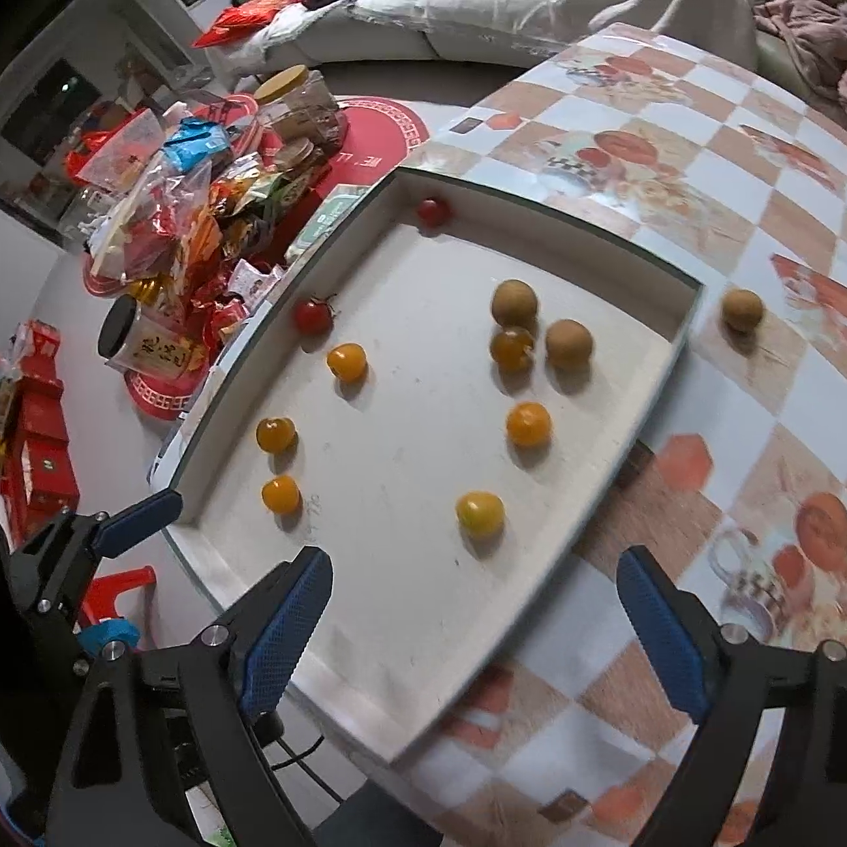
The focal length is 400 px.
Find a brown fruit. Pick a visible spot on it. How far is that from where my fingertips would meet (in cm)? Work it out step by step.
Where the fingertips would meet: pixel (476, 554), depth ≈ 12.9 cm
Brown fruit: pixel (568, 341), depth ≈ 18.6 cm
Ahead = object depth − fingertip depth = 18.6 − 12.9 = 5.7 cm
Right of the fingertips ≈ 4.5 cm
Down from the fingertips ≈ -8.6 cm
Distance = √(ahead² + right² + down²) = √(5.7² + 4.5² + (-8.6)²) = 11.3 cm
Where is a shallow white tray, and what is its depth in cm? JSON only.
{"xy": [423, 603], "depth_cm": 19.4}
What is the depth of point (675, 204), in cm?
21.5
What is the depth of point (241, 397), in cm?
22.8
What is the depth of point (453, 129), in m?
0.27
